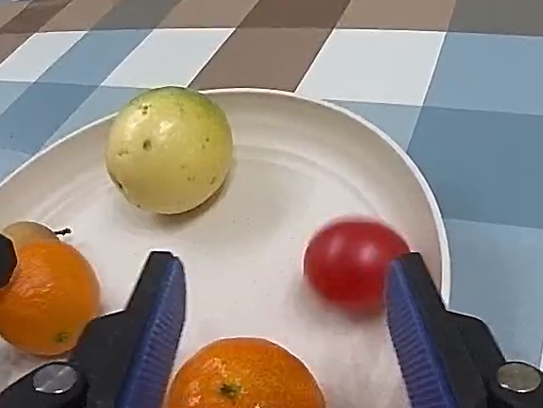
Hit the yellow-green guava sideways toward the nearest side edge of the frame. Which way is that, right or left?
a. right b. left
b

Which way would a fan aimed from the red tomato @ (349,265) at the yellow-green guava push the air, left or right as seen by the camera?
a. right b. left
b

